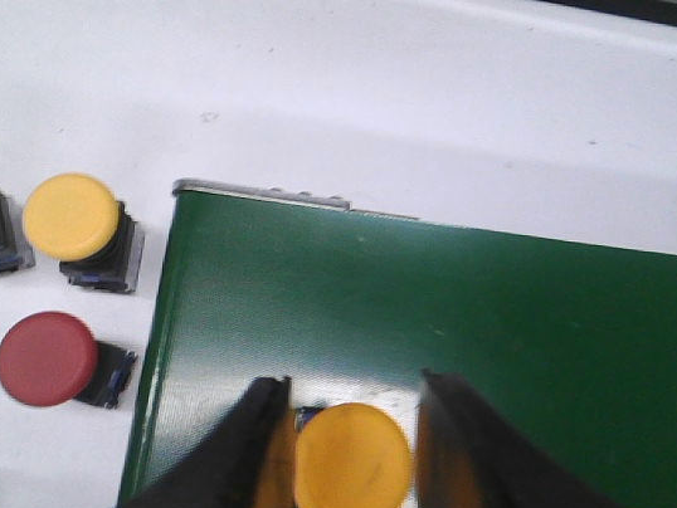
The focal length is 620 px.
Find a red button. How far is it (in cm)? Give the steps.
Location: (47, 352)
Edge pixels: (47, 312), (47, 405)
Span in the image = 405 - 312 = 93 px
Physical span ≈ 3.7 cm
Distance from the camera = focal length · physical span / span in the image = 620 · 3.7 / 93 = 24.7 cm
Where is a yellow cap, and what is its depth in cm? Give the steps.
Location: (72, 210)
Edge pixels: (35, 191), (107, 242)
Span in the image = √((107 - 35)² + (242 - 191)²) = 88 px
Physical span ≈ 3.7 cm
Distance from the camera = focal length · physical span / span in the image = 620 · 3.7 / 88 = 26.1 cm
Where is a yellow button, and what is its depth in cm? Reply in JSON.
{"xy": [351, 449], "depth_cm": 16.5}
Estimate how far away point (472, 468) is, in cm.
8.7
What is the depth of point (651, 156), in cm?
38.6
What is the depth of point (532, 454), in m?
0.087
